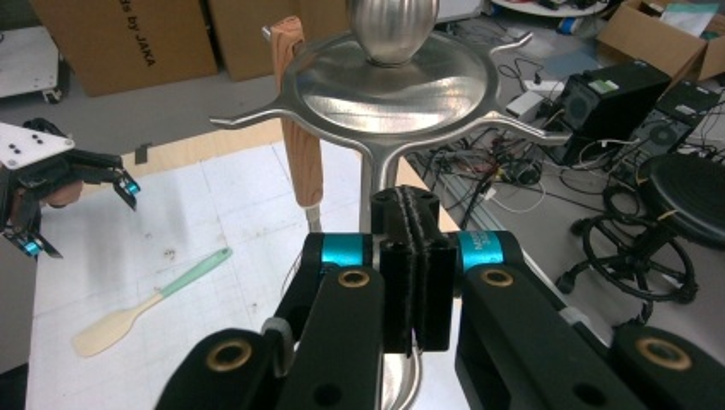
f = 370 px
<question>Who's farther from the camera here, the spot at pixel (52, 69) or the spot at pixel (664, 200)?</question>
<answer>the spot at pixel (52, 69)</answer>
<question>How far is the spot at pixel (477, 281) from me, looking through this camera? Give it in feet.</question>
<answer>0.2 feet</answer>
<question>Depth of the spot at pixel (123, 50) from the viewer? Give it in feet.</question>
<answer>5.5 feet</answer>
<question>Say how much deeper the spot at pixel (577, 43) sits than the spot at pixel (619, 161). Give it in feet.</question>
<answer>2.6 feet</answer>
